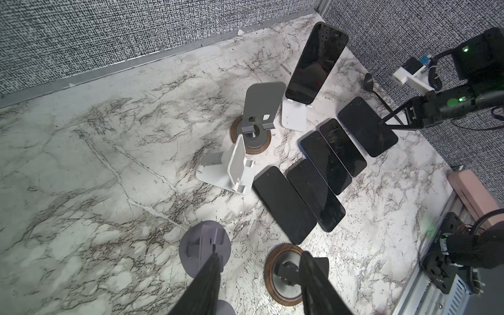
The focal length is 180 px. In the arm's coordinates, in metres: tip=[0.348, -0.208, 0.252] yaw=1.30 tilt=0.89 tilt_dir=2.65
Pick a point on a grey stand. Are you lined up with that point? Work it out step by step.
Grey stand: pixel (205, 240)
Where the gripper would land if lowered vertically: (221, 247)
Gap right in the image ≈ -0.028 m
Gap up in the image ≈ 0.012 m
Image right, in the arm's axes = (cos(yaw), sin(yaw)) = (cos(1.30), sin(1.30)) = (0.267, 0.964)
Image up, in the arm's axes = (-sin(yaw), cos(yaw)) = (-0.964, 0.267)
Move = gap right × image right + gap up × image up = -0.028 × (0.267, 0.964) + 0.012 × (-0.964, 0.267) = (-0.019, -0.024) m
Target = tip + move = (0.348, -0.208) + (-0.019, -0.024) = (0.329, -0.232) m
Distance to move = √((-0.019)² + (-0.024)²) = 0.031 m
Lined up (within 0.02 m)? 0.031 ≥ 0.02, so no
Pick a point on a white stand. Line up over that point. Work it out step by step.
White stand: pixel (293, 108)
Where the gripper would land if lowered vertically: (221, 247)
Gap right in the image ≈ 0.157 m
Gap up in the image ≈ 0.300 m
Image right, in the arm's axes = (cos(yaw), sin(yaw)) = (cos(1.30), sin(1.30)) = (0.267, 0.964)
Image up, in the arm's axes = (-sin(yaw), cos(yaw)) = (-0.964, 0.267)
Move = gap right × image right + gap up × image up = 0.157 × (0.267, 0.964) + 0.300 × (-0.964, 0.267) = (-0.247, 0.231) m
Target = tip + move = (0.348, -0.208) + (-0.247, 0.231) = (0.101, 0.023) m
Distance to move = √((-0.247)² + 0.231²) = 0.338 m
Lined up already (within 0.02 m)? 0.338 ≥ 0.02, so no
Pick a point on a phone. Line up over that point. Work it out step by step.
Phone: pixel (328, 40)
Where the gripper would land if lowered vertically: (221, 247)
Gap right in the image ≈ 0.156 m
Gap up in the image ≈ 0.330 m
Image right, in the arm's axes = (cos(yaw), sin(yaw)) = (cos(1.30), sin(1.30)) = (0.267, 0.964)
Image up, in the arm's axes = (-sin(yaw), cos(yaw)) = (-0.964, 0.267)
Move = gap right × image right + gap up × image up = 0.156 × (0.267, 0.964) + 0.330 × (-0.964, 0.267) = (-0.276, 0.238) m
Target = tip + move = (0.348, -0.208) + (-0.276, 0.238) = (0.072, 0.030) m
Distance to move = √((-0.276)² + 0.238²) = 0.364 m
Lined up already (within 0.02 m)? 0.364 ≥ 0.02, so no
